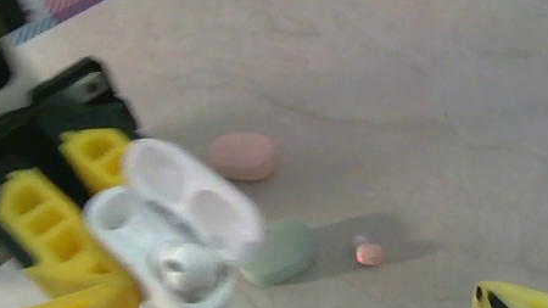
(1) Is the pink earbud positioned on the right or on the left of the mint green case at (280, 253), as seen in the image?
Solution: Right.
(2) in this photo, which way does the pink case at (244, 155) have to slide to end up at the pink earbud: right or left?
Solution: Right.
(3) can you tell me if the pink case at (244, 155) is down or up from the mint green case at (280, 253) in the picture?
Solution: Up.
